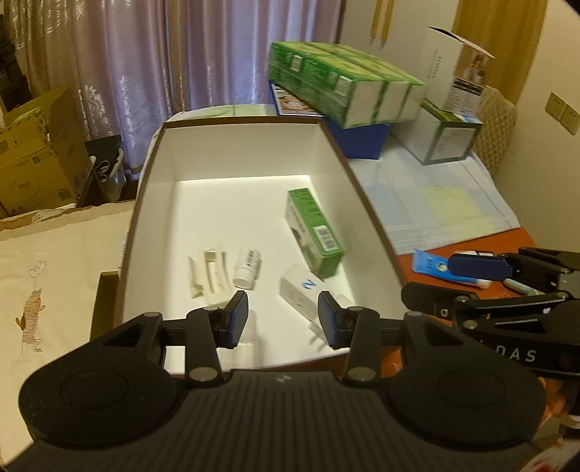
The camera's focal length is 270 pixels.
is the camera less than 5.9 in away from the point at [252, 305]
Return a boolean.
false
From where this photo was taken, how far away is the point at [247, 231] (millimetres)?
385 mm
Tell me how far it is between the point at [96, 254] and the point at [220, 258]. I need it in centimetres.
54.1 cm
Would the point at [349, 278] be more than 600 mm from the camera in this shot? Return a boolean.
false
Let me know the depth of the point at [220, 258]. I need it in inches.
12.7 in
